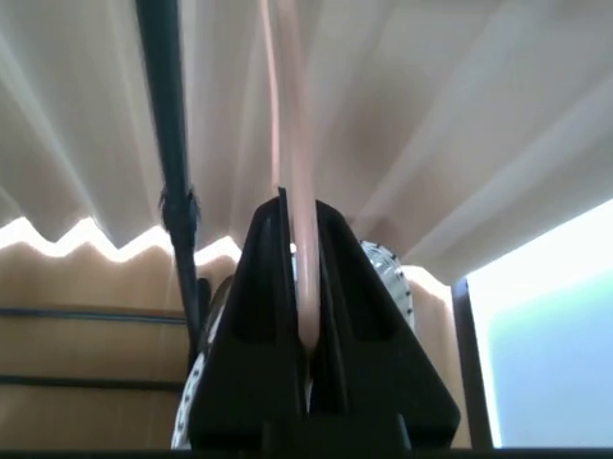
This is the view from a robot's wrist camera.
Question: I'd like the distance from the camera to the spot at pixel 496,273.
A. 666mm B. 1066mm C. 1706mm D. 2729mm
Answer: B

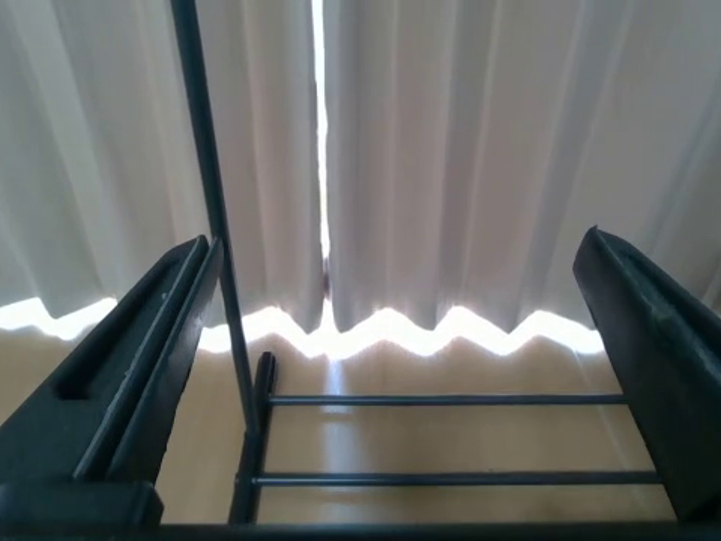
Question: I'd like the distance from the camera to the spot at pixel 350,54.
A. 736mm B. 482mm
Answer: A

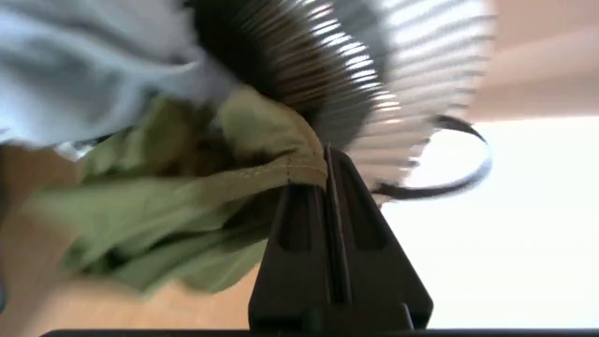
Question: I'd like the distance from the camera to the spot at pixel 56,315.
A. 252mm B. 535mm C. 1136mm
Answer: B

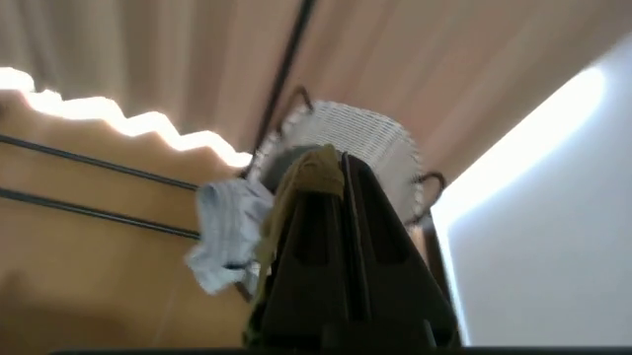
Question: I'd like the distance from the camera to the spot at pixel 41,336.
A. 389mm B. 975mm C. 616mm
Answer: C

